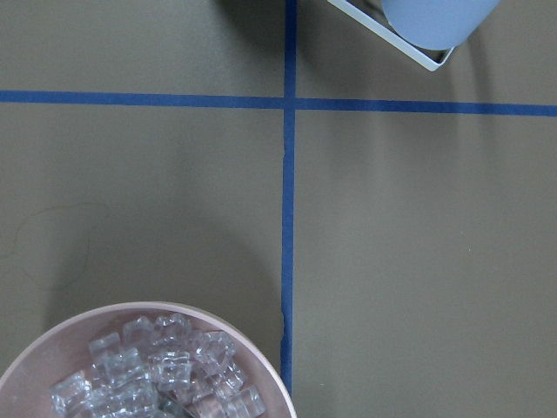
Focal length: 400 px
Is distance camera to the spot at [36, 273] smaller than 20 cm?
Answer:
No
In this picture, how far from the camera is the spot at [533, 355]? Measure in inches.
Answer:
Approx. 14.2 in
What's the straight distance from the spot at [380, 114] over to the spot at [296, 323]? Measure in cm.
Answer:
Approx. 19.8 cm
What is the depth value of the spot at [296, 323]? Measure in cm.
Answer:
Approx. 35.0 cm
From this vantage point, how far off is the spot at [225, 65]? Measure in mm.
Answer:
Approx. 348 mm
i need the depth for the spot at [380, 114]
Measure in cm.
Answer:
Approx. 35.6 cm
